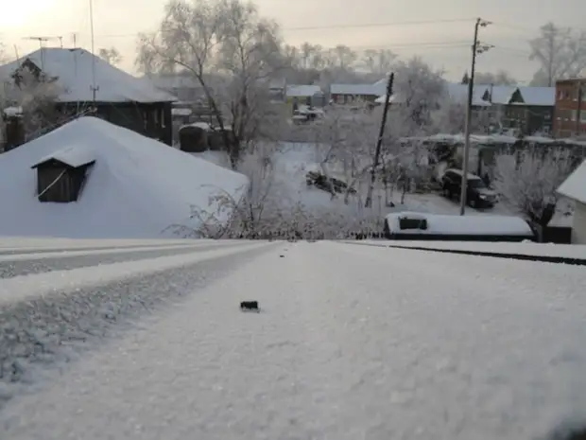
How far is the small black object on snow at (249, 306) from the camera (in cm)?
217.8
